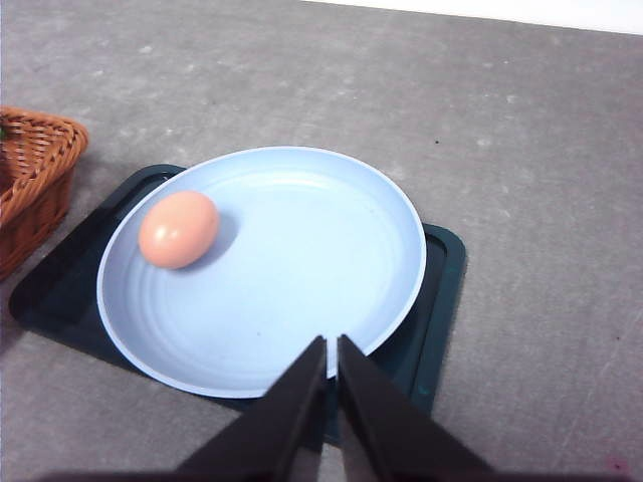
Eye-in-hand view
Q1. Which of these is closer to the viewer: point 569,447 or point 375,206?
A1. point 569,447

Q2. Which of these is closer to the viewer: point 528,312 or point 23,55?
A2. point 528,312

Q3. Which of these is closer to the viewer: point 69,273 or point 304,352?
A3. point 304,352

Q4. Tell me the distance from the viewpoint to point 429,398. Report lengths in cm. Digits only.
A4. 23.6

